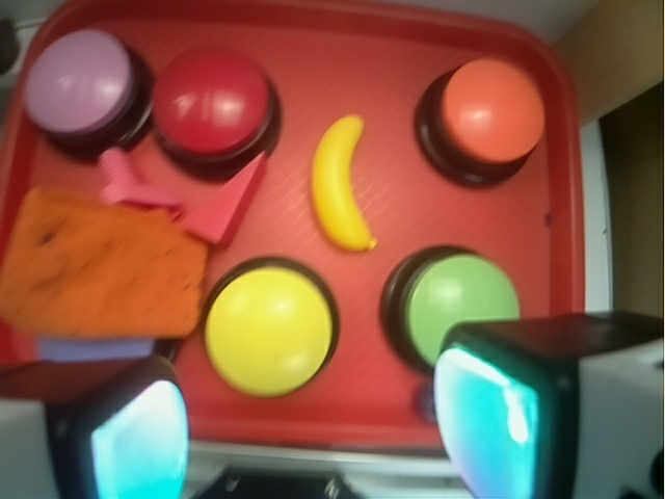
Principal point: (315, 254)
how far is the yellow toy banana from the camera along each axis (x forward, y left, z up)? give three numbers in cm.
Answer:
(21.4, -1.4, 2.6)
